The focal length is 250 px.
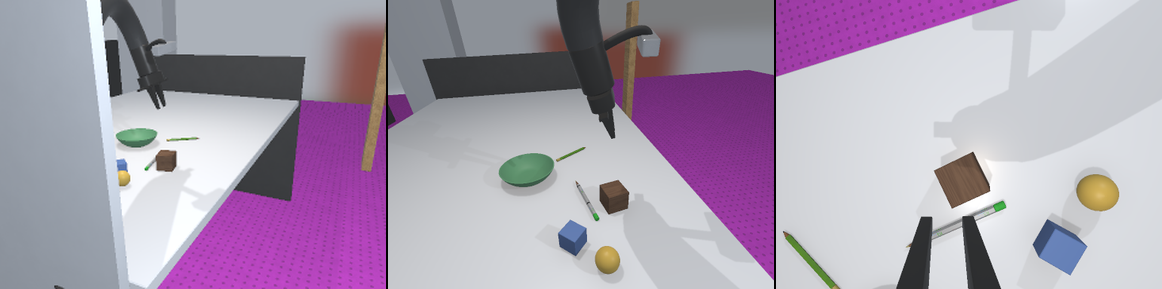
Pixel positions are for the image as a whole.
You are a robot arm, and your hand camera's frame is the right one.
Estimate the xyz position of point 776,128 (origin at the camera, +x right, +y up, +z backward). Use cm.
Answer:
(-30.0, 2.5, -35.4)

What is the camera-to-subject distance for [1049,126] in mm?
330

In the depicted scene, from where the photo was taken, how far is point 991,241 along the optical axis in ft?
1.095

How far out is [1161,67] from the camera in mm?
322

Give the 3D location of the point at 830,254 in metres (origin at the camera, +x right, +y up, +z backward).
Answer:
(-0.208, -0.164, -0.348)

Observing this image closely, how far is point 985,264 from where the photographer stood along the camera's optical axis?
102 mm

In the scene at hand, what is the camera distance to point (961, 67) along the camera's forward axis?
337mm

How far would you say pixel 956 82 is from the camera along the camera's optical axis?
33.7 cm

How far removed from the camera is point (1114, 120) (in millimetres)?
325

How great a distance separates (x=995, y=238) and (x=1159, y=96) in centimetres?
26.7

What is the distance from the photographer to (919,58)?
341 millimetres

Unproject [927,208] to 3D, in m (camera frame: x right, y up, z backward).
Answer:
(-0.060, -0.090, -0.339)

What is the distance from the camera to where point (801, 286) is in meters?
0.351
